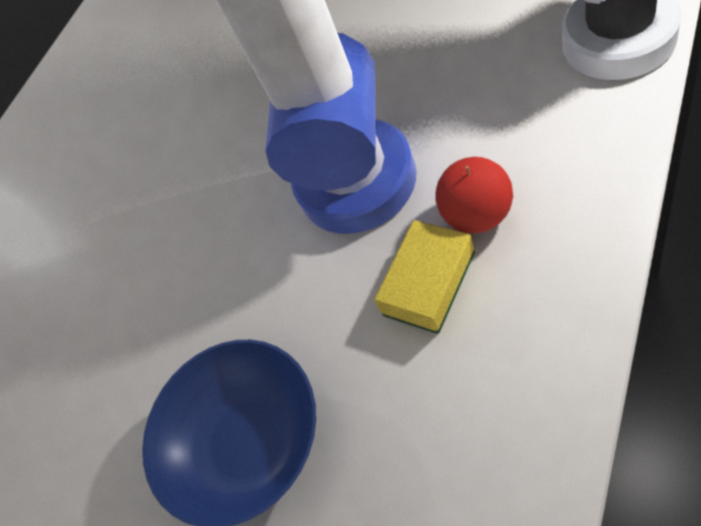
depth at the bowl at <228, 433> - 60cm
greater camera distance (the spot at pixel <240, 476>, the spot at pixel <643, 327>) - the spot at pixel <643, 327>
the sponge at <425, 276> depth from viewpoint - 58cm
